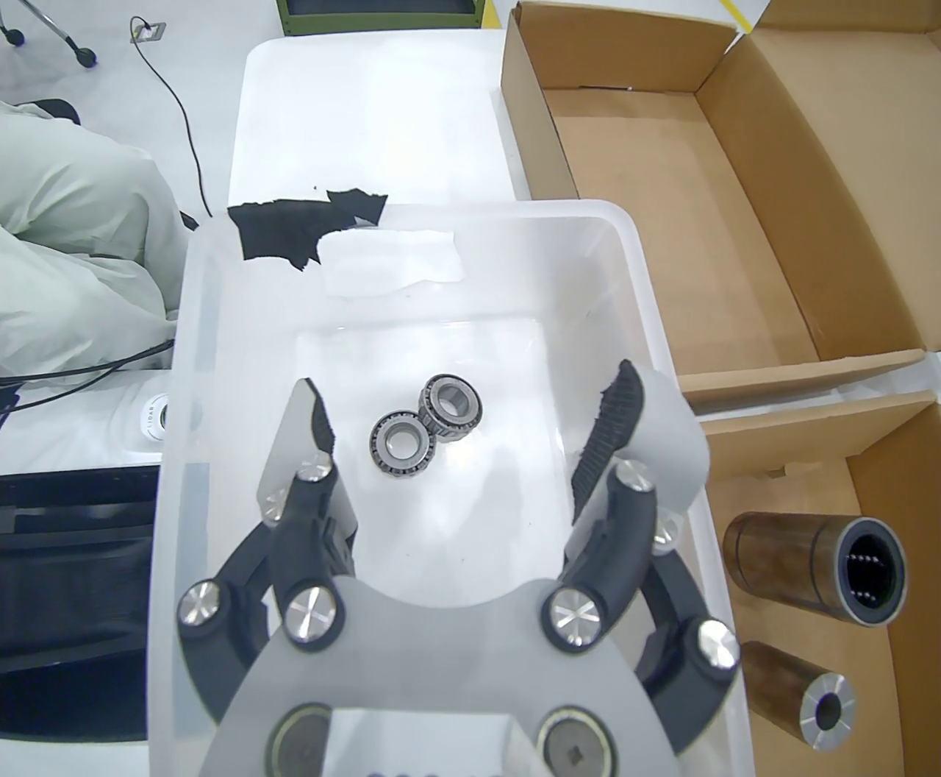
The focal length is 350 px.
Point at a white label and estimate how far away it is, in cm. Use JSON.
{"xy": [390, 262], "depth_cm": 18.0}
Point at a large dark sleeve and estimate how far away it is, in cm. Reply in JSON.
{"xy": [814, 565], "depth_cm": 14.9}
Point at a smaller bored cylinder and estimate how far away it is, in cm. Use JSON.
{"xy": [803, 705], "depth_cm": 13.9}
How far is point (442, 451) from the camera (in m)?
0.217
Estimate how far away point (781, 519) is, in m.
0.182
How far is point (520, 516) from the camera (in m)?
0.209
